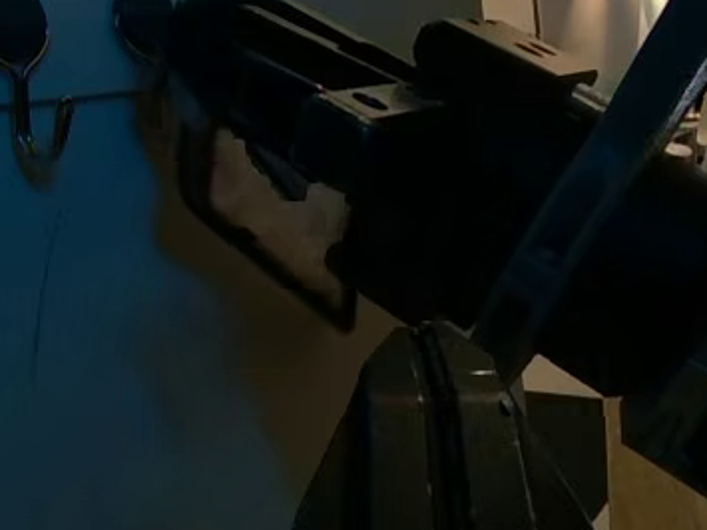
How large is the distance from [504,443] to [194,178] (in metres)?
0.148

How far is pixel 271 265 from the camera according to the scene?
212mm

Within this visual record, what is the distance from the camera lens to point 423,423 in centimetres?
8.2

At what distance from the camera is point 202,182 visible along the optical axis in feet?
0.685

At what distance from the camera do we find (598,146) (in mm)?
114

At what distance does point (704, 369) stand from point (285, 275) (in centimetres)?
11.3

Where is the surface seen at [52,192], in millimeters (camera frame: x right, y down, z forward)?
(-79, -19, 209)

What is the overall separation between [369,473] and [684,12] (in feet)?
0.251

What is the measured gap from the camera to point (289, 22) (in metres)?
0.179

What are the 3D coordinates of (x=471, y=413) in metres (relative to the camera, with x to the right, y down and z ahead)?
(0.012, 0.015, 0.082)

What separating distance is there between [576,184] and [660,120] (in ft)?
0.047

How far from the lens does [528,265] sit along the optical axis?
0.403ft

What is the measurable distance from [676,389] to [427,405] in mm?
64

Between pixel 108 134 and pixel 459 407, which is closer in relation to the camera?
pixel 459 407

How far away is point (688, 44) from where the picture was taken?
10.8 centimetres

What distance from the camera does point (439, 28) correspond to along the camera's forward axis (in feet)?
0.507

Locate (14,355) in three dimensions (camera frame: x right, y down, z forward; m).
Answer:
(-0.087, 0.023, 0.204)

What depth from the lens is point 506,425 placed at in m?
0.081
